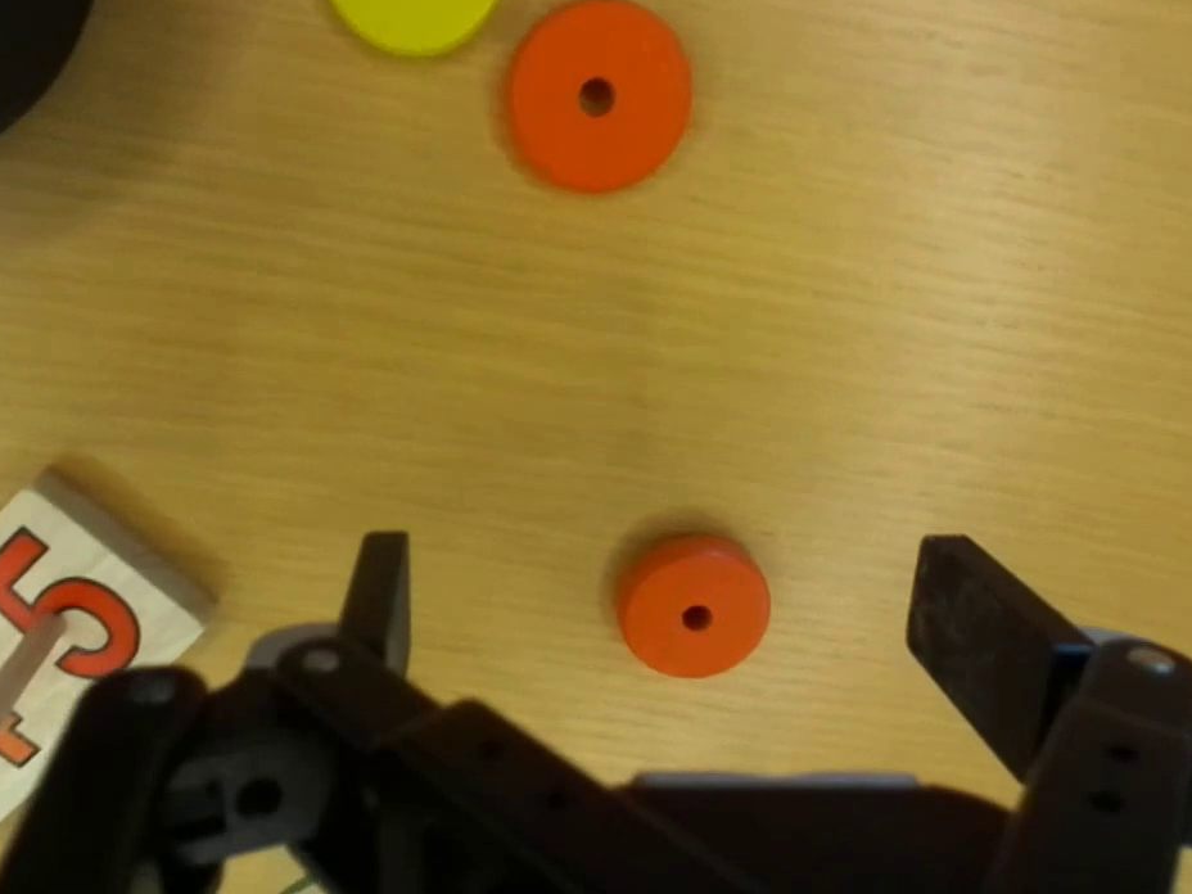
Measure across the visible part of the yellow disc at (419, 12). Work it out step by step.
Physical size ≈ 2.9 cm
Opposite edges: (339, 12), (488, 12)
Apparent size = 488 - 339 = 149 px
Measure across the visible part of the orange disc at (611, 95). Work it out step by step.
Physical size ≈ 3.6 cm
Opposite edges: (508, 95), (691, 95)
Apparent size = 691 - 508 = 183 px
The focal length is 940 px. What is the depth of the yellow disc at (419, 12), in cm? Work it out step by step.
Depth = focal length · physical size / apparent size = 940 · 2.9 / 149 = 18.3 cm
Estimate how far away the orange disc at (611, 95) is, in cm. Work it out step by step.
Depth = focal length · physical size / apparent size = 940 · 3.6 / 183 = 18.5 cm
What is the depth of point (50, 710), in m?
0.23
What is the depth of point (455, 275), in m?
0.21
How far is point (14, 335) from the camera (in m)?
0.21
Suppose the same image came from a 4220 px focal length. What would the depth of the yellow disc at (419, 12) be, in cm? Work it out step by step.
Depth = focal length · physical size / apparent size = 4220 · 2.9 / 149 = 82.1 cm
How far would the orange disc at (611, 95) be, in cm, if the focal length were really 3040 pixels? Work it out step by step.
Depth = focal length · physical size / apparent size = 3040 · 3.6 / 183 = 59.8 cm
